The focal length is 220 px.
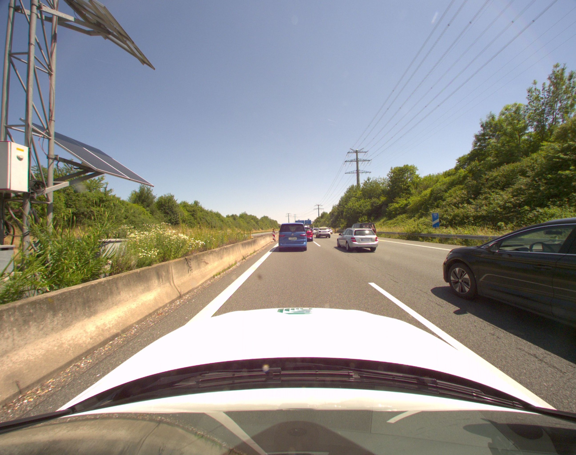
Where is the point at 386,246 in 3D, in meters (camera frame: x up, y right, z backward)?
(-1.49, 7.04, -16.09)

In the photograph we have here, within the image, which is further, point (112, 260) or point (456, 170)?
point (456, 170)

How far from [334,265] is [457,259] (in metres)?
4.30

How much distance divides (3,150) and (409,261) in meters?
10.8

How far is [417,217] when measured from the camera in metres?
30.8

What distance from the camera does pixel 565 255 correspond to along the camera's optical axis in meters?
2.84

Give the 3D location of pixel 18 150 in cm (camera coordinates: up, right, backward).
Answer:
(97, -354, -278)

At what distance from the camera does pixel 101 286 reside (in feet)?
10.0

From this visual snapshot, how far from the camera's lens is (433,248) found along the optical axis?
1422cm

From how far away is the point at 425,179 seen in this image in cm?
4072

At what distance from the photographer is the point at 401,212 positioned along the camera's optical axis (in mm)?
37354

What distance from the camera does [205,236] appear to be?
7.66 m

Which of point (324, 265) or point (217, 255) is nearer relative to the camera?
point (217, 255)

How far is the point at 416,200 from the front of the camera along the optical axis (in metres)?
33.4

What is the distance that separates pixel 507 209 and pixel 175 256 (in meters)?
22.0

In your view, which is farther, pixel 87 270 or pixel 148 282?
pixel 148 282

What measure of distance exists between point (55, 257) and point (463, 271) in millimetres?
7022

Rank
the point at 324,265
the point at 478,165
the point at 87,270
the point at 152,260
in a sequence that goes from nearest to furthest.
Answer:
1. the point at 87,270
2. the point at 152,260
3. the point at 324,265
4. the point at 478,165

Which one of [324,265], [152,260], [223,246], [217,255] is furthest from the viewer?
[223,246]

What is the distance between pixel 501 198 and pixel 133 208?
47.5 m

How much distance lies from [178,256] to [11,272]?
333cm

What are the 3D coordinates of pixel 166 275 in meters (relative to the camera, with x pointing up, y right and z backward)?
(-1.04, -2.69, -4.60)

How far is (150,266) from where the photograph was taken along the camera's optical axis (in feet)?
13.8
